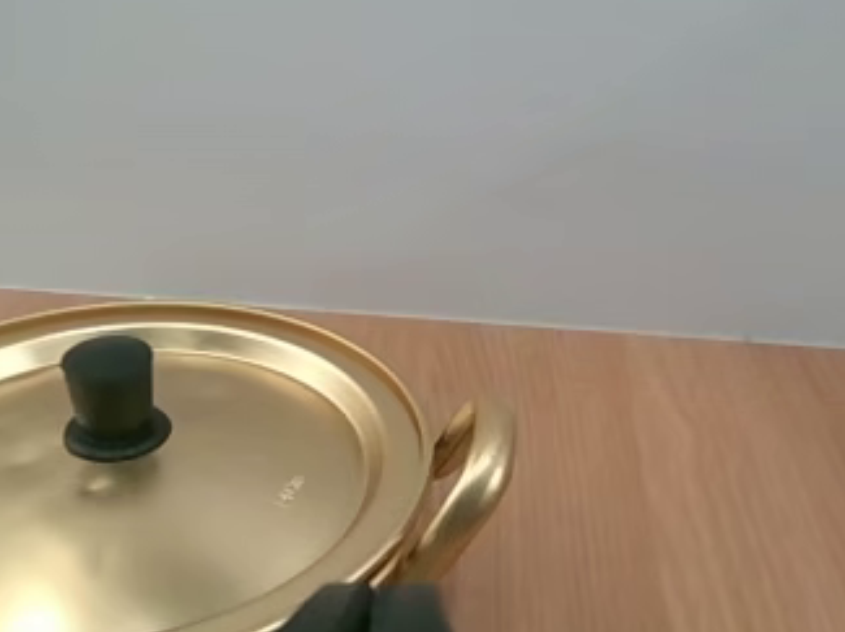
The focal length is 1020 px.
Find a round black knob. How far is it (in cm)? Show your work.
Position in the image: (115, 425)
Edges: (114, 336), (119, 461)
Apparent size = √((119 − 114)² + (461 − 336)²) = 125 px
True size ≈ 3.1 cm
Distance = focal length × true size / apparent size = 1020 × 3.1 / 125 = 25.3 cm
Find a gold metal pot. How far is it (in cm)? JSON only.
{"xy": [29, 529], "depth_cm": 22.1}
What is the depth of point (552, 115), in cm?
44.9
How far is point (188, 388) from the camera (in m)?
0.28
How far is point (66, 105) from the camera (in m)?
0.45
